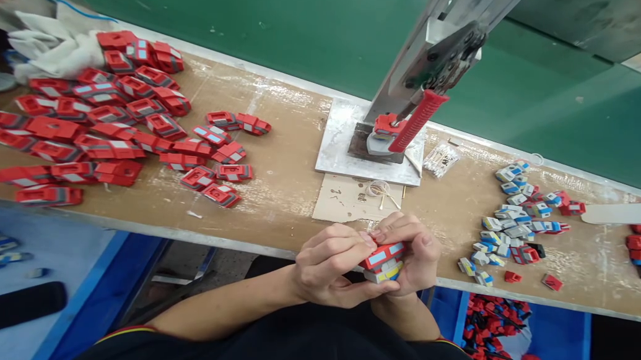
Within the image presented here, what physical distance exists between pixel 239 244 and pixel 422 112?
34.6 centimetres

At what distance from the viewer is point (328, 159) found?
0.348 metres

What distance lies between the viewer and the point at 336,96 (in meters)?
0.400

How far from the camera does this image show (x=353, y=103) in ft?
1.284

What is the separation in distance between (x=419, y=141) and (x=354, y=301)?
0.369 m

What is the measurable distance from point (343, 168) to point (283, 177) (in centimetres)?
10.8

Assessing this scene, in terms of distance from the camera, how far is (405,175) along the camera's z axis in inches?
13.63

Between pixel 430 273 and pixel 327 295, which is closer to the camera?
pixel 430 273

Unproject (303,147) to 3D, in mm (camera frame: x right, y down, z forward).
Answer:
(-28, -77, 370)

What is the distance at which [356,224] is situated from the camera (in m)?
0.330

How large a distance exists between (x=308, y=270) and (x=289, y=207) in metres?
0.190

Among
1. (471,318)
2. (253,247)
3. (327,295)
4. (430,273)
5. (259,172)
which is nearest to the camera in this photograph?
(430,273)

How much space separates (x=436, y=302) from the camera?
47.2cm

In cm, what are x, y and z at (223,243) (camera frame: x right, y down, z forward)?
(-15.1, 13.3, 31.7)

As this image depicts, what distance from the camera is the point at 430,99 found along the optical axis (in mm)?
182

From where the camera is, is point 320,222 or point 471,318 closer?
point 320,222

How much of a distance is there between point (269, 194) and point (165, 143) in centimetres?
17.1

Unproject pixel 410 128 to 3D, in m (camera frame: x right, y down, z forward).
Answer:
(0.098, -0.075, 0.207)

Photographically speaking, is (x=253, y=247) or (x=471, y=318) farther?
(x=471, y=318)

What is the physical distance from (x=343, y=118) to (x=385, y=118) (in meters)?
0.112

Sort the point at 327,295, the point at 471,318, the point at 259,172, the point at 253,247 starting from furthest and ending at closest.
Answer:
the point at 471,318
the point at 259,172
the point at 253,247
the point at 327,295

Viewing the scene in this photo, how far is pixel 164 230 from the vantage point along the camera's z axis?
1.042 feet

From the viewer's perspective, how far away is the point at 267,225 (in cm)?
32.4
